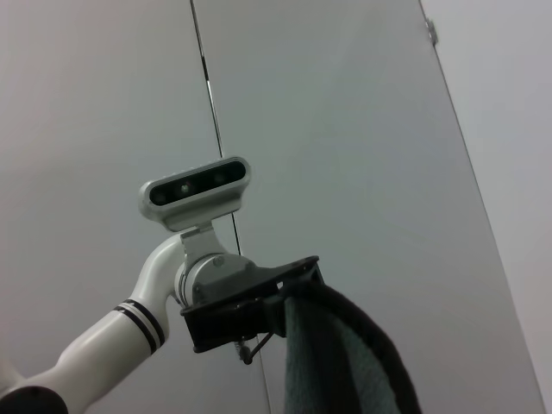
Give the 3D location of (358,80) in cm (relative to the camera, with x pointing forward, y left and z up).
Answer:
(88.4, -12.9, 21.6)

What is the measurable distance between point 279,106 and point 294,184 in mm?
134

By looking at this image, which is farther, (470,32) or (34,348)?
(470,32)

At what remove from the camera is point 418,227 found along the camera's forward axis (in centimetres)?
82.4

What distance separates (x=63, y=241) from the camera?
2.419 feet

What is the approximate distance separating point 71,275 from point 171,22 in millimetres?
434

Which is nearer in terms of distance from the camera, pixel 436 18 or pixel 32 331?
pixel 32 331

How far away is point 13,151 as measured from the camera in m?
0.766

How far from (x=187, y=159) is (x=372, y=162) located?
294 millimetres

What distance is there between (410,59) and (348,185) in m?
0.269

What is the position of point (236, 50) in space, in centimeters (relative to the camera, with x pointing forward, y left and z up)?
(86.6, 7.5, 26.1)

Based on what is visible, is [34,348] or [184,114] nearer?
[34,348]

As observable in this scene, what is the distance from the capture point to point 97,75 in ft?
2.685

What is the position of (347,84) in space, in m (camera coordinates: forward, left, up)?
(0.879, -0.109, 0.209)

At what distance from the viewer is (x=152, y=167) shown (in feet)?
2.582

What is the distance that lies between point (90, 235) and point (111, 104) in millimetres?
207

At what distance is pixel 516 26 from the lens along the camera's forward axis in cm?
73.5

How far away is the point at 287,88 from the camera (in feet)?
2.819

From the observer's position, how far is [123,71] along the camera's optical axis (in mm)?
826

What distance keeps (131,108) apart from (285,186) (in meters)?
0.266

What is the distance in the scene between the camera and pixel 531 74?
0.719m
